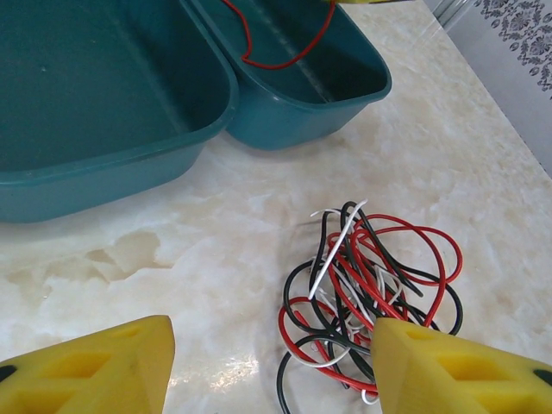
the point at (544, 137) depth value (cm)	57.2
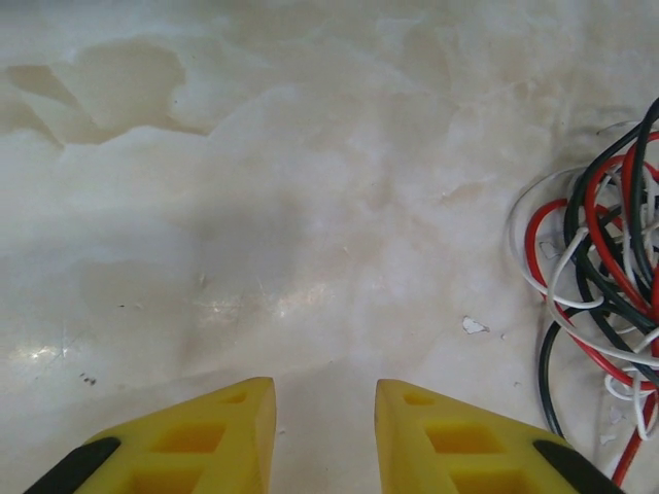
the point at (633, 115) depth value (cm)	20.1
